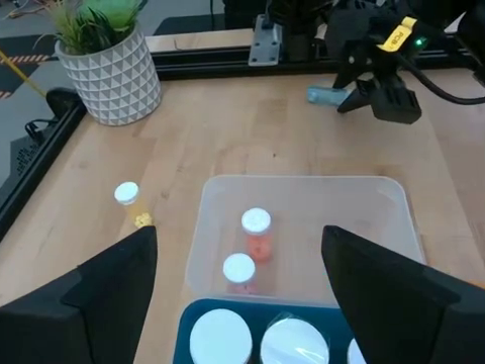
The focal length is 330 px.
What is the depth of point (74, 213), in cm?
42.6
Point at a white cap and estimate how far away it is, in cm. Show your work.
Position in the image: (221, 337)
Edge pixels: (190, 336), (251, 336)
Apparent size = 251 - 190 = 61 px
Real size: about 4.4 cm
Depth = focal length * real size / apparent size = 330 * 4.4 / 61 = 23.8 cm
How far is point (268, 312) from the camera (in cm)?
24.4
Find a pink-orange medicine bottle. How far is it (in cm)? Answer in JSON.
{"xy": [257, 218], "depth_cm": 29.8}
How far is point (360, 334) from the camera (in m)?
0.09
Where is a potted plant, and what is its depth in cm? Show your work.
Position in the image: (102, 50)
Edge pixels: (64, 67), (149, 51)
Apparent size = sqrt((149 - 64)^2 + (67 - 51)^2) = 86 px
Real size: about 12.5 cm
Depth = focal length * real size / apparent size = 330 * 12.5 / 86 = 48.0 cm
